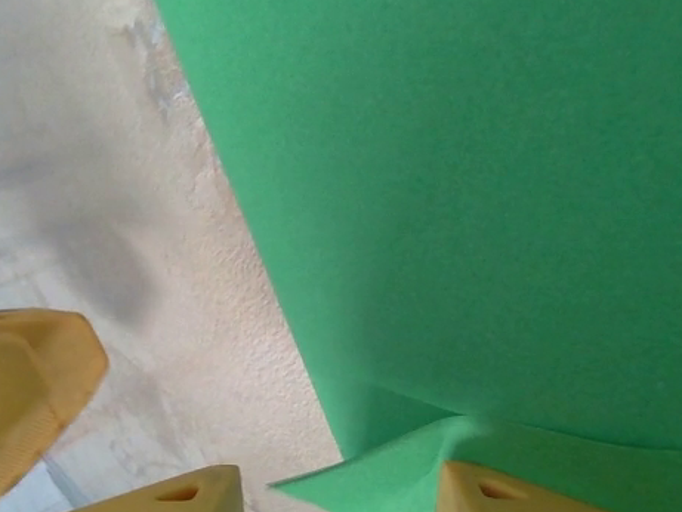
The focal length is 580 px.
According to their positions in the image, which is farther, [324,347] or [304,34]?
[324,347]

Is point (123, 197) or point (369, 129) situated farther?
point (123, 197)

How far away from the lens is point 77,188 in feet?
0.562

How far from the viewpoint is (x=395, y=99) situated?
7.1cm

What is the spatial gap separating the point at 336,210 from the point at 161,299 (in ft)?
0.280

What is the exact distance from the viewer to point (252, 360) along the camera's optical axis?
13.0 centimetres

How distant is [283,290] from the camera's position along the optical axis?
107 millimetres

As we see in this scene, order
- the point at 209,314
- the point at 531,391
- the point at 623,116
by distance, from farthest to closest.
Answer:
the point at 209,314 → the point at 531,391 → the point at 623,116

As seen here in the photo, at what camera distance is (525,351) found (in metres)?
0.071

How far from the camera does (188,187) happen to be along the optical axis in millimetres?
119

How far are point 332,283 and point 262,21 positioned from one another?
41 mm

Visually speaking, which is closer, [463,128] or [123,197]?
[463,128]

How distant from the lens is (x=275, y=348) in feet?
0.391

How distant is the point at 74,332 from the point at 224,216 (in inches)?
2.48

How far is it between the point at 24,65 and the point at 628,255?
0.543ft

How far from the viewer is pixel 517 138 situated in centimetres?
6.1

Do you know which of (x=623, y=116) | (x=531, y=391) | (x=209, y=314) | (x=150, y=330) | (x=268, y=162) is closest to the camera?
(x=623, y=116)

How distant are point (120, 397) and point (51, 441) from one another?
86 millimetres

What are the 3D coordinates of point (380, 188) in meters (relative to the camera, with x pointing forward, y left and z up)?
(0.079, -0.005, 0.009)

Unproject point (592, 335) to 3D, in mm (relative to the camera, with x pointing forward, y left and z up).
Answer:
(63, -27, -9)

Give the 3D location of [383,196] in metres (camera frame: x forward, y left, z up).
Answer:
(0.079, -0.006, 0.008)

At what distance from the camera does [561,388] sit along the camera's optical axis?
0.069 m
